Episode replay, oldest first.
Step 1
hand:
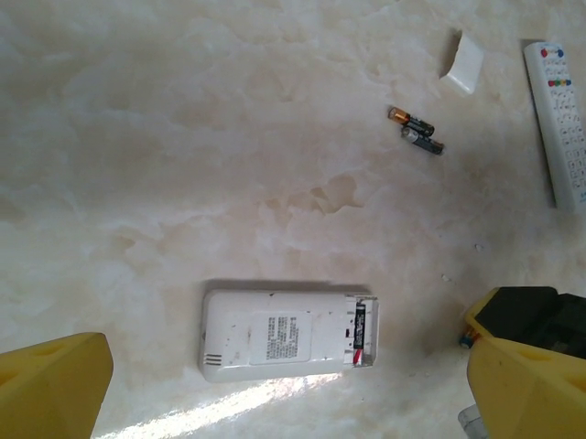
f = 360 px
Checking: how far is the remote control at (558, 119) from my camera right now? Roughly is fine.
367 mm.
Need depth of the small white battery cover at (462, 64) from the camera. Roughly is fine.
324 mm.
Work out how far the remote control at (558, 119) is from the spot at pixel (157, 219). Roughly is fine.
402 mm.
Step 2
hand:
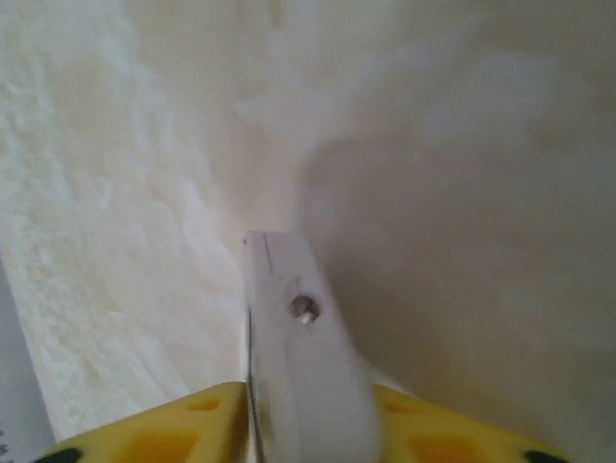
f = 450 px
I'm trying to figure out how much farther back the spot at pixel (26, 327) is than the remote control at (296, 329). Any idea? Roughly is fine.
306 mm.
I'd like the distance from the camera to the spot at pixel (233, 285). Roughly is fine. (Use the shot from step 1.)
230 mm.
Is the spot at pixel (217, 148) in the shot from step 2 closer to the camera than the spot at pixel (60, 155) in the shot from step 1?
Yes.
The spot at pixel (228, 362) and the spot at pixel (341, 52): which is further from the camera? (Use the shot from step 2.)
The spot at pixel (228, 362).
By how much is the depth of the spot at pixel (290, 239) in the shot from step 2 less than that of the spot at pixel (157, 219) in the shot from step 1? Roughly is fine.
119 mm.
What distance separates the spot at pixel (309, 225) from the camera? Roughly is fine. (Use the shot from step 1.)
256 mm.
